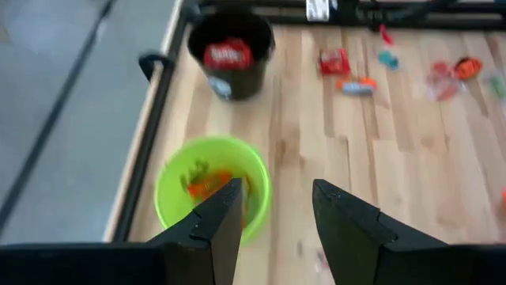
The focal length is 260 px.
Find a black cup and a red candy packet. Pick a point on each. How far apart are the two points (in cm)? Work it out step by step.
Black cup: at (236, 84), depth ≈ 44.8 cm
Red candy packet: at (227, 55), depth ≈ 48.0 cm
Gap in the image plane ≈ 6.6 cm
Depth gap = 48.0 - 44.8 = 3.2 cm
Straight-line distance = √(gap in the image plane² + depth gap²) = √(6.6² + 3.2²) = 7.3 cm
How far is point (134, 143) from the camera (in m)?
0.476
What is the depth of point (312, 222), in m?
0.412
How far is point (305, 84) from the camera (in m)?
0.523
